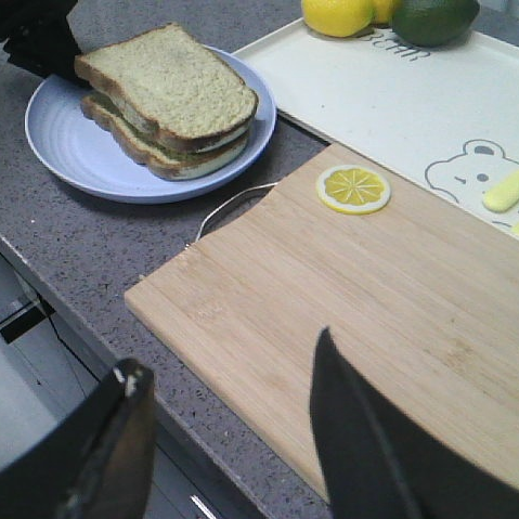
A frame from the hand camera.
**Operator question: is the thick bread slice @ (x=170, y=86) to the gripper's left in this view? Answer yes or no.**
yes

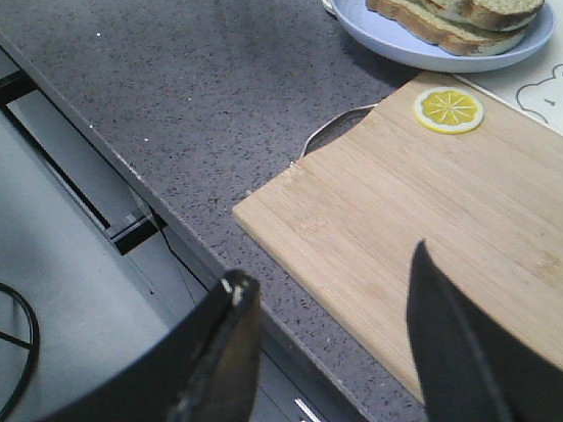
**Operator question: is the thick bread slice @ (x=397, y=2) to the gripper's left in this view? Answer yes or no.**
no

